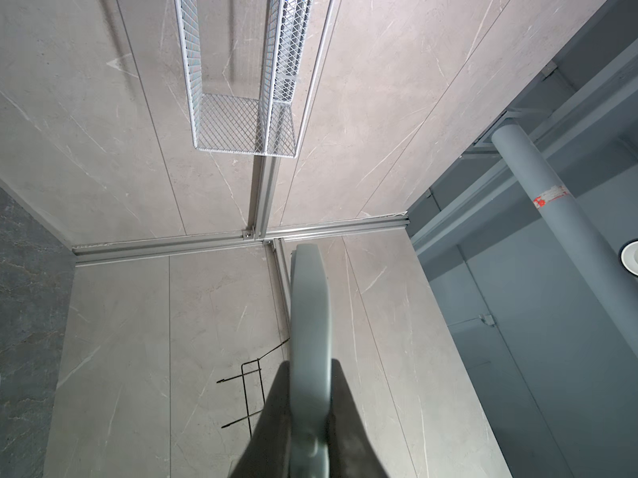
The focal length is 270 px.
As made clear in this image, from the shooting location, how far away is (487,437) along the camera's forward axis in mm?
724

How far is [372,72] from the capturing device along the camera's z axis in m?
0.42

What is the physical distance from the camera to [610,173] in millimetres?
1928

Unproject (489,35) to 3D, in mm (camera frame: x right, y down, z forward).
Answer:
(272, -305, 423)

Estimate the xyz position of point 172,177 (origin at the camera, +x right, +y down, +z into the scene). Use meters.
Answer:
(-0.287, -0.114, 0.508)

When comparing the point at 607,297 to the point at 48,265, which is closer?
the point at 48,265

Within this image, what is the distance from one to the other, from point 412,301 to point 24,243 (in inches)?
35.14

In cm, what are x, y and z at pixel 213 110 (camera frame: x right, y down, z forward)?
(-14.4, -16.4, 35.2)

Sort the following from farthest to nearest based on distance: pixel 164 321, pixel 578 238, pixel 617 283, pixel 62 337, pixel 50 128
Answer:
pixel 578 238, pixel 617 283, pixel 164 321, pixel 62 337, pixel 50 128

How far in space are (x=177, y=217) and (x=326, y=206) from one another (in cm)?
38.2

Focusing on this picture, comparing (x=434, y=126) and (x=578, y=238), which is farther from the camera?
(x=578, y=238)

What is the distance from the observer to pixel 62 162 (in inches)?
16.29

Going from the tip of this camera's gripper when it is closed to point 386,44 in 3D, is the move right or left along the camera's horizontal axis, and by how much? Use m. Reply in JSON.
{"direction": "right", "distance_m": 0.103}

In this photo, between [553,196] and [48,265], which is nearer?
[48,265]

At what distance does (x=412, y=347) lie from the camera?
0.78 metres

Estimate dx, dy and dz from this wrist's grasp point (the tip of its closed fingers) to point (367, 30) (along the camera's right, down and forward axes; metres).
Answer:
(0.071, -0.321, 0.270)

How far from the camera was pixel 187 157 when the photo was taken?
18.80 inches

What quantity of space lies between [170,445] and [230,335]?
0.713ft

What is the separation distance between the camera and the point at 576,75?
6.589 feet

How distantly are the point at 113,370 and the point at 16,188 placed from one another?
0.37 m

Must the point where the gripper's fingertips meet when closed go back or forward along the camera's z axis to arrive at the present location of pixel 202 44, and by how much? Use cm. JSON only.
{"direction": "forward", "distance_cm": 23.3}

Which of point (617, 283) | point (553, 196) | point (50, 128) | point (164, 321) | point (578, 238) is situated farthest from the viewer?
point (553, 196)

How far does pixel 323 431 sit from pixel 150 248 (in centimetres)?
73.7

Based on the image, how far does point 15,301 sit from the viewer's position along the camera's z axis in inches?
15.77

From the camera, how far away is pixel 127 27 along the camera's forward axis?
0.29m

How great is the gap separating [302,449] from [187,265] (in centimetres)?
71.7

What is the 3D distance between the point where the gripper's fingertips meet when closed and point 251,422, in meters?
0.61
